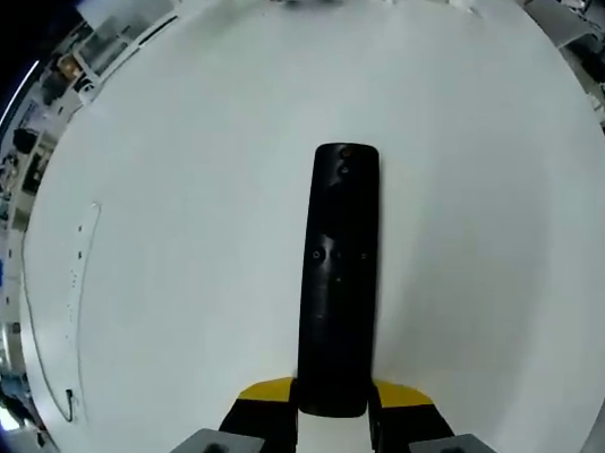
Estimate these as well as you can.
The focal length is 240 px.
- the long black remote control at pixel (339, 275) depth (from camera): 0.108 m.
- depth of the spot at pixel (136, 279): 0.156 m.
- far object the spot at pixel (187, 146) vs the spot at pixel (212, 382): The spot at pixel (187, 146).
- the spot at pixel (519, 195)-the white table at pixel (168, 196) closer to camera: The spot at pixel (519, 195).
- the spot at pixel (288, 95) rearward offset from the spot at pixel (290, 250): 0.036 m.
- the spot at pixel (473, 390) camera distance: 0.089 m.
